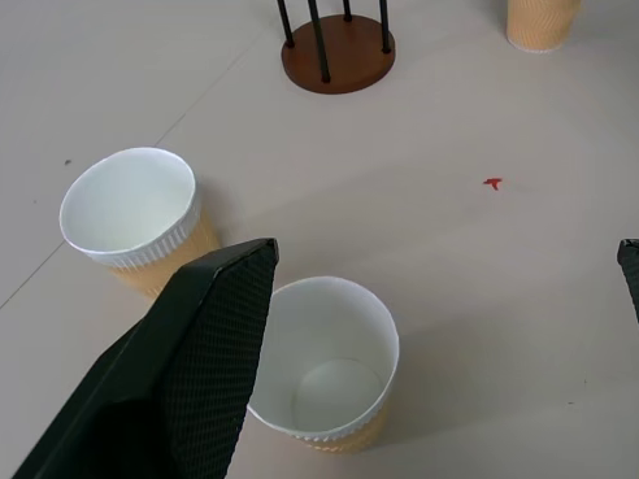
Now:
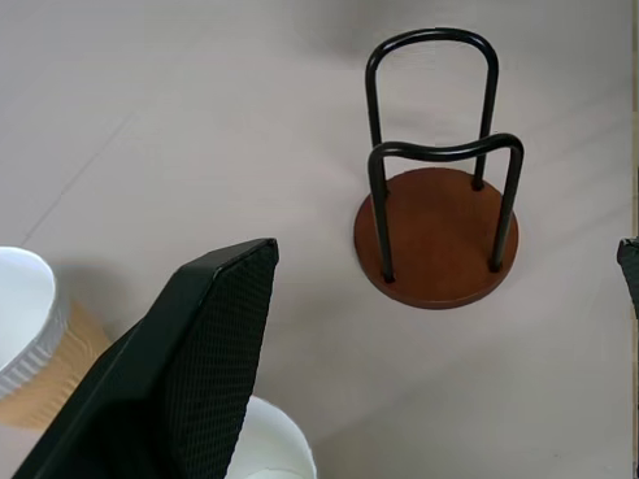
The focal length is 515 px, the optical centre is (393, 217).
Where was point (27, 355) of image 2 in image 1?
[173, 232]
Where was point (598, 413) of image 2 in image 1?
[626, 355]
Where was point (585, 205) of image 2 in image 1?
[637, 181]
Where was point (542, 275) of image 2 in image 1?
[590, 236]
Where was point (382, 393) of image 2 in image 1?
[440, 315]
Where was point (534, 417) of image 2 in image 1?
[570, 351]
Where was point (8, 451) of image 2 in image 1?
[127, 322]
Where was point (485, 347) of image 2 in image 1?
[533, 289]
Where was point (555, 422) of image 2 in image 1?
[588, 357]
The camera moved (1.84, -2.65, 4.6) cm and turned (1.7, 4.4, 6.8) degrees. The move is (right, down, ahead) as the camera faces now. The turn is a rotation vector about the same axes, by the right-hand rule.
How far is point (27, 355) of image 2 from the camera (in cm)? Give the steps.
Same point in image 1: (173, 232)
Lens distortion: too large to triangulate
Depth by eye: about 20.5 cm
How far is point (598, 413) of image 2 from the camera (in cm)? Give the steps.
Same point in image 1: (626, 355)
Lens distortion: small
Without the rotation = (626, 355) rotated by (-1.7, -4.4, -6.8) degrees = (596, 341)
Shift in y = 341 - 413 = -72 px
Pixels from centre = 341 - 217 = 124 px
Depth = (focal length * move down - pixels from centre * move ahead) / shift = (515 * (-2.65) - 124 * 4.6) / (-72) = (-1364.75 - 570.4) / (-72) = -1935.15 / (-72) = 26.9 cm
